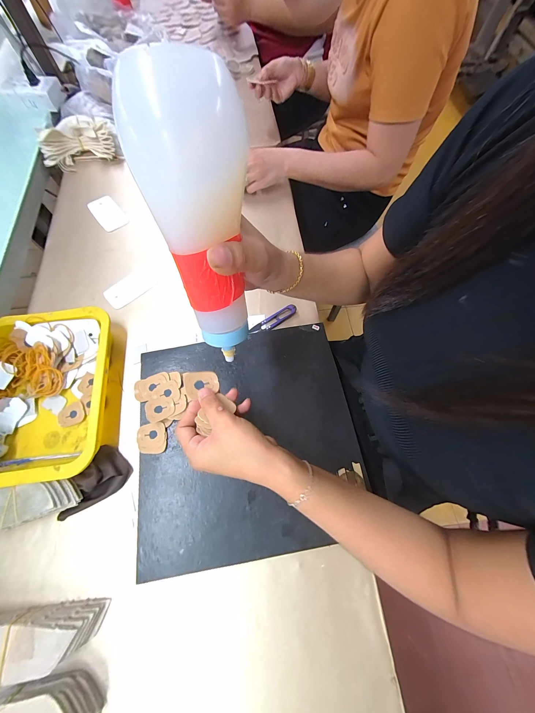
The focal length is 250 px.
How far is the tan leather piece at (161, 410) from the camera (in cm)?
35.7
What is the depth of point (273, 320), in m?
0.442
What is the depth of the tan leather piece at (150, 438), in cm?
35.1
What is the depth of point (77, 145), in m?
0.549
